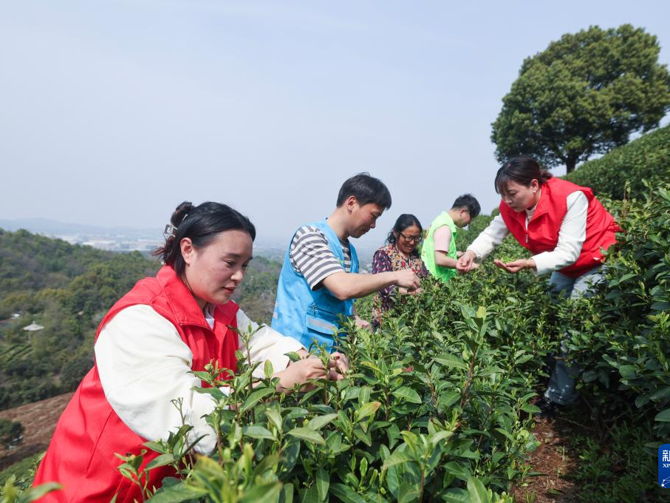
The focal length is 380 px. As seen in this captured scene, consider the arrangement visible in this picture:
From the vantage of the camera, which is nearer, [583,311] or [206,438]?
[206,438]

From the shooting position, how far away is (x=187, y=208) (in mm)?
2322

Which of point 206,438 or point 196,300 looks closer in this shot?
point 206,438

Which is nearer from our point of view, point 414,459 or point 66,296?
point 414,459

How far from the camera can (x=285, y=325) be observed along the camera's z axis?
2.75 meters

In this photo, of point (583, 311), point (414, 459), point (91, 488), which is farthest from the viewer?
point (583, 311)

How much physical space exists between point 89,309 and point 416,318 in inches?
3268

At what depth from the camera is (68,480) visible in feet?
4.79

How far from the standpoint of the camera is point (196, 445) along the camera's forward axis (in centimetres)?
122

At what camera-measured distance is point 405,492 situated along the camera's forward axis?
90cm

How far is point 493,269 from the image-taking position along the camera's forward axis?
441 centimetres

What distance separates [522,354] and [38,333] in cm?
8154

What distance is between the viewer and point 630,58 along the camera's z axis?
2727 cm

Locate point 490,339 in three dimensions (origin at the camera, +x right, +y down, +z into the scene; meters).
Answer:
(1.08, 0.61, 2.64)

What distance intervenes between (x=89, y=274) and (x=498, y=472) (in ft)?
299

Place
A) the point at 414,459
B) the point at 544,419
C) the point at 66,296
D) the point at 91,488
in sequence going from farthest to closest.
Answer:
1. the point at 66,296
2. the point at 544,419
3. the point at 91,488
4. the point at 414,459

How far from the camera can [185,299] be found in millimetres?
1713

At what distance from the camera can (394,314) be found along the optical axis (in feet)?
9.88

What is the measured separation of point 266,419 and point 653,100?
36.2 meters

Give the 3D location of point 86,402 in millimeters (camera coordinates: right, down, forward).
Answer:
(-964, 585, 1504)

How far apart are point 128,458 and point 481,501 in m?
0.91

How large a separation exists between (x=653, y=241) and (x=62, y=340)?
76.5 metres

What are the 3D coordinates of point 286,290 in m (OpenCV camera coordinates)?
(-0.35, 0.29, 2.85)
